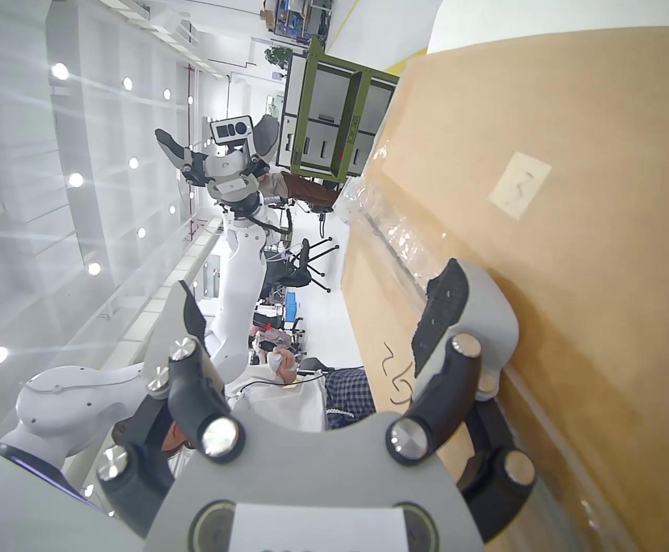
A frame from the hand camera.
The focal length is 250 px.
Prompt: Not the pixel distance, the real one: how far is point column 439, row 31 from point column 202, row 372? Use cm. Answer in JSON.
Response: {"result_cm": 57.5}

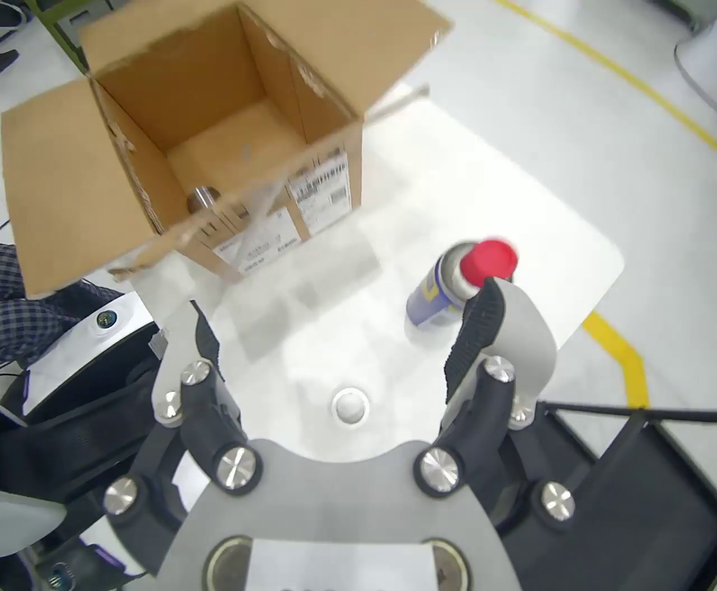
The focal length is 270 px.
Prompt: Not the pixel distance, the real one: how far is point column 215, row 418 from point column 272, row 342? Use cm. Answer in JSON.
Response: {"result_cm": 31.8}

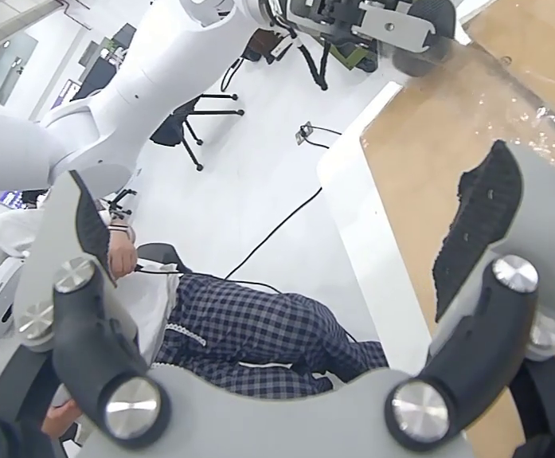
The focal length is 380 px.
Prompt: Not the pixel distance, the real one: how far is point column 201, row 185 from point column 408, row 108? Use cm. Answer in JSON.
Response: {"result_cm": 276.8}

